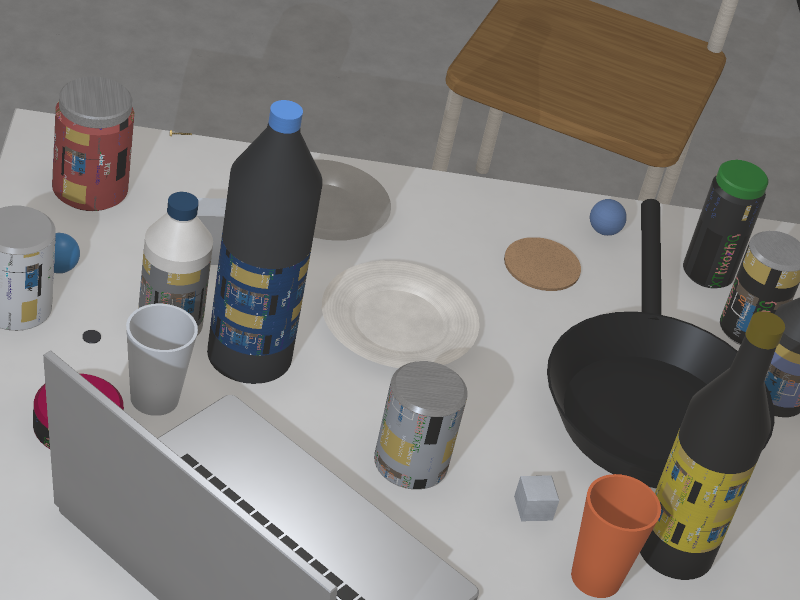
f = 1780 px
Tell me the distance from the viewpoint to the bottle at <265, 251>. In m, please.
roughly 1.69 m
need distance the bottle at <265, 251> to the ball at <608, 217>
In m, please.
roughly 0.52 m
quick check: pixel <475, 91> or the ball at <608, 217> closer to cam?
the ball at <608, 217>
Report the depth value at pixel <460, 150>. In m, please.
roughly 3.78 m
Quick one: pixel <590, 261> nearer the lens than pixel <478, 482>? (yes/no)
no
